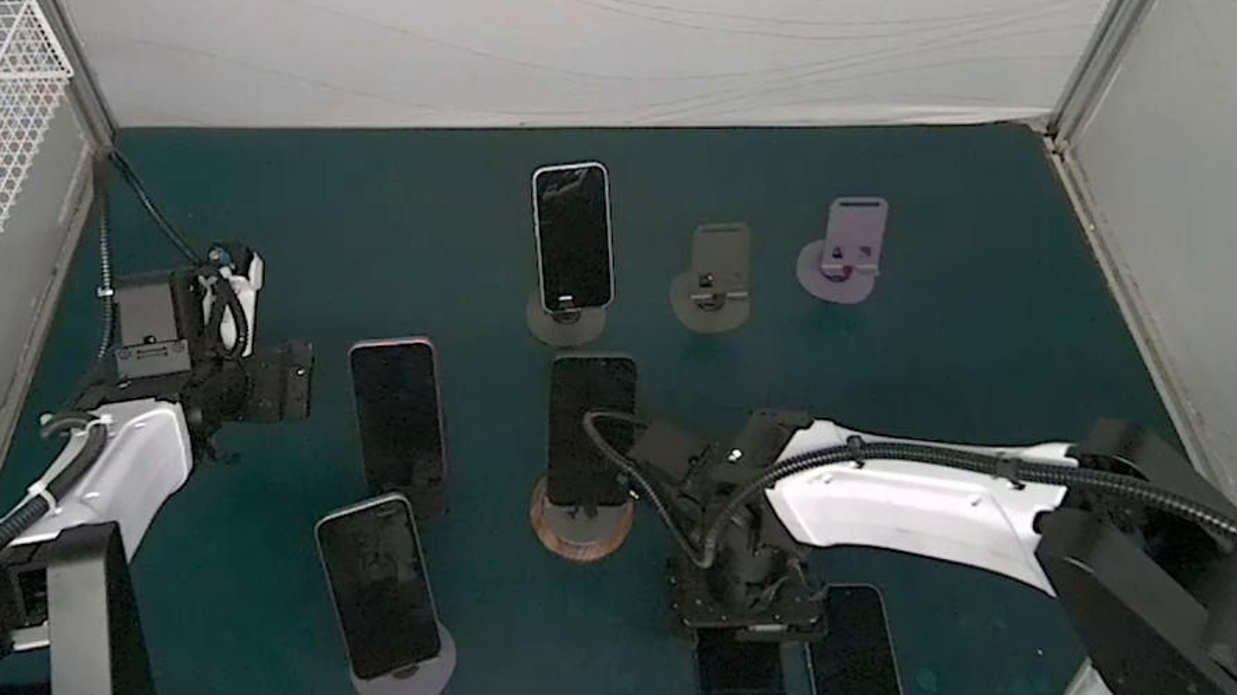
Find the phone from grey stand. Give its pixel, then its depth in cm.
(849, 647), 83.8 cm
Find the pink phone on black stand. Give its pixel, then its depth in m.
(402, 445), 0.869 m
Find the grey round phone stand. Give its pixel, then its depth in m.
(710, 294), 1.039 m
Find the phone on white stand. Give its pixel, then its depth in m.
(576, 261), 1.011 m
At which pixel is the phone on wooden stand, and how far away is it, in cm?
(592, 411), 79.6 cm
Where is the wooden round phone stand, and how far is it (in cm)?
(581, 533), 91.2 cm
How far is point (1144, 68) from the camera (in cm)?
114.9
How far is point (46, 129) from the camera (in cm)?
78.5
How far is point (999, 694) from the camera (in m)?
0.83
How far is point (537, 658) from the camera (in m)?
0.85
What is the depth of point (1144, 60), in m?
1.13
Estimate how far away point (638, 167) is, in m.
1.22
